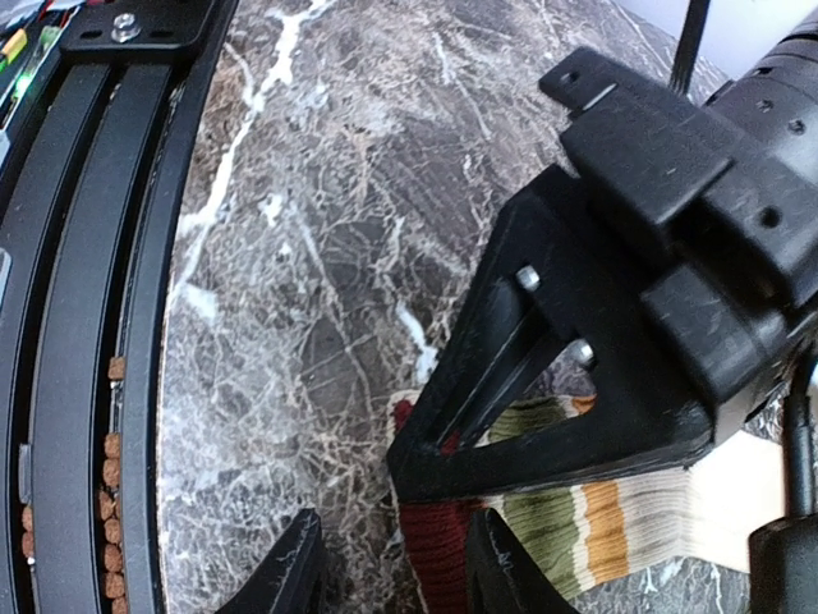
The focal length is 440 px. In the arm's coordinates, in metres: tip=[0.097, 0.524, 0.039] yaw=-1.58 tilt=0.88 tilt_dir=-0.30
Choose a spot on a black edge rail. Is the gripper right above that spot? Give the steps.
Black edge rail: pixel (157, 224)
Where the gripper would land: (367, 519)
Gap right in the image ≈ -0.075 m
Gap up in the image ≈ 0.087 m
Image right, in the arm's axes = (cos(yaw), sin(yaw)) = (cos(-1.58), sin(-1.58)) = (-0.009, -1.000)
Image up, in the arm's axes = (-sin(yaw), cos(yaw)) = (1.000, -0.009)
Move = gap right × image right + gap up × image up = -0.075 × (-0.009, -1.000) + 0.087 × (1.000, -0.009) = (0.088, 0.074) m
Goal = tip + move = (0.097, 0.524) + (0.088, 0.074) = (0.185, 0.598) m
Length of the move = √(0.088² + 0.074²) = 0.115 m
Lined up (within 0.02 m)? 0.115 ≥ 0.02, so no
